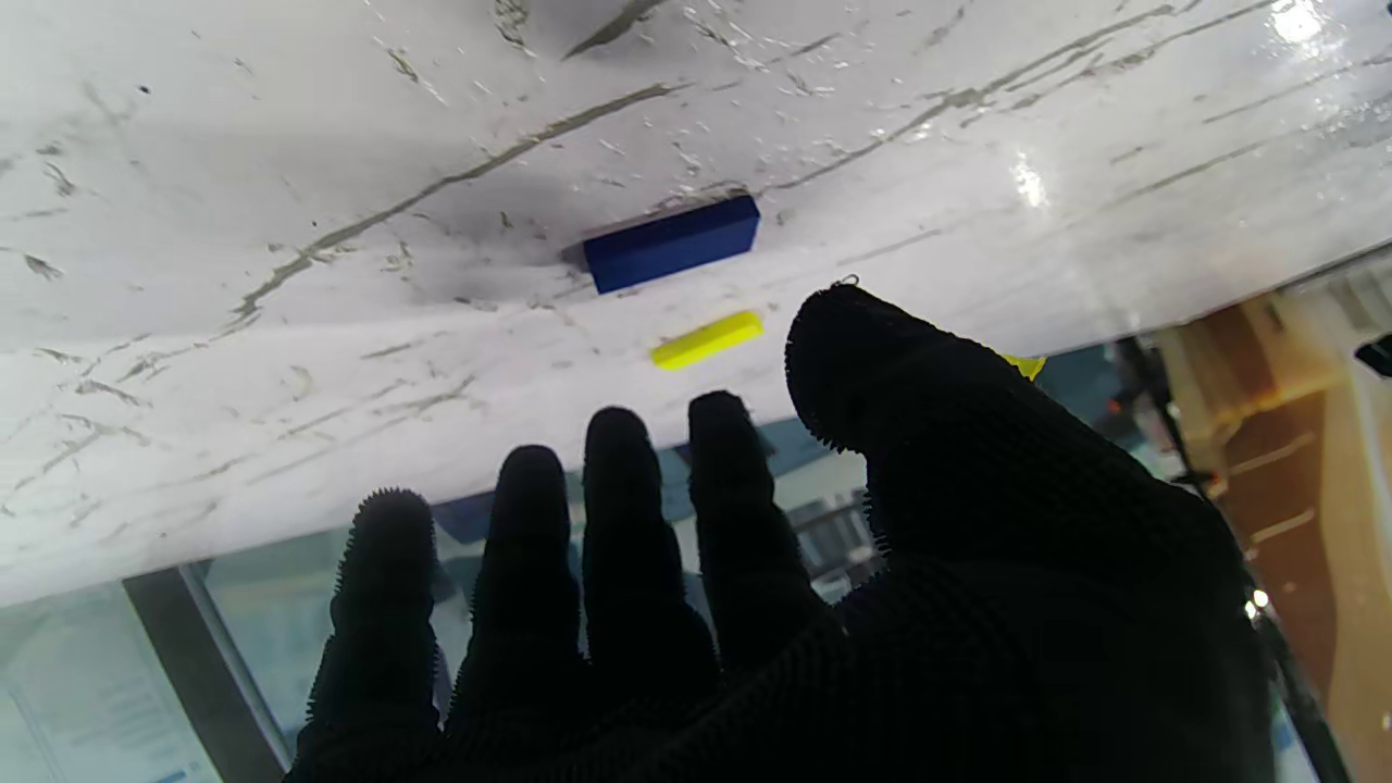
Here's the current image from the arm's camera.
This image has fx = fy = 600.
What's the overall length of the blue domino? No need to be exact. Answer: That's around 44 millimeters.
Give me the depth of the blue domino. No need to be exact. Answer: It's about 144 millimeters away.
